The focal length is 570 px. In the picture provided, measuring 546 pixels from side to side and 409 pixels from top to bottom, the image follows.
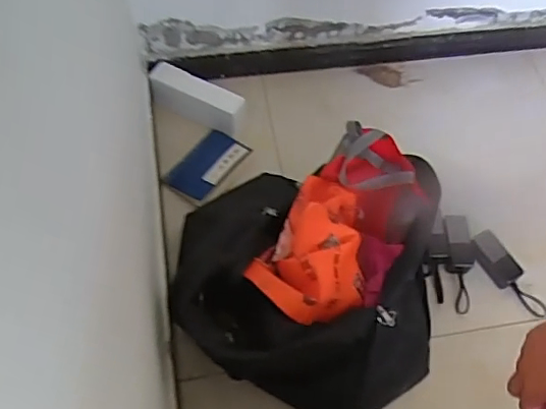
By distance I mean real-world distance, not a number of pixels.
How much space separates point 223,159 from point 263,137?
144 millimetres

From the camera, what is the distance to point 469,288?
123.1 centimetres

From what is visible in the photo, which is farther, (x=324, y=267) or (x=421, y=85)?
(x=421, y=85)

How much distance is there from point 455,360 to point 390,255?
28.2cm

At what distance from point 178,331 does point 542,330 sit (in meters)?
0.80

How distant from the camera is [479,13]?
53.46 inches

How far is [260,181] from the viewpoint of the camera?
131.7 cm

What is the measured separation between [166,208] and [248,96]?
36.9 cm

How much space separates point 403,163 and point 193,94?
55.2 centimetres

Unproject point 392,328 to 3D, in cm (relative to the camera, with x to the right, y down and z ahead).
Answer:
(21.8, 22.6, 103.6)

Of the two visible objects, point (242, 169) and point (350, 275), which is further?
point (242, 169)

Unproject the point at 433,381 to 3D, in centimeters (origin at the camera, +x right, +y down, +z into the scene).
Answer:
(32.8, 36.1, 115.9)

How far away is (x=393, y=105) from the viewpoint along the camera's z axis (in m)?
1.54

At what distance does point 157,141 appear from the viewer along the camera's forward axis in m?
1.40

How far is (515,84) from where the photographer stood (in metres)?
1.52

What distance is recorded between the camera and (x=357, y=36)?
55.22 inches

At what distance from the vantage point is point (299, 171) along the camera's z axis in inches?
66.35

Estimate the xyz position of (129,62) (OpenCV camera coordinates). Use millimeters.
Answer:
(-338, -336, 1357)

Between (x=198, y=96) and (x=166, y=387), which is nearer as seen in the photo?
(x=166, y=387)

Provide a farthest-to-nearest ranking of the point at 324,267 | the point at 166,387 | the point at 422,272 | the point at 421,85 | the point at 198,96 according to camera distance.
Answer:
the point at 421,85 > the point at 198,96 > the point at 422,272 > the point at 166,387 > the point at 324,267

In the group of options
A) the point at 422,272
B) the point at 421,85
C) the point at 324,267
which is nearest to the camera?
the point at 324,267

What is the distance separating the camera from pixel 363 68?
4.810 ft

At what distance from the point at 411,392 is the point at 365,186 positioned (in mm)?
435
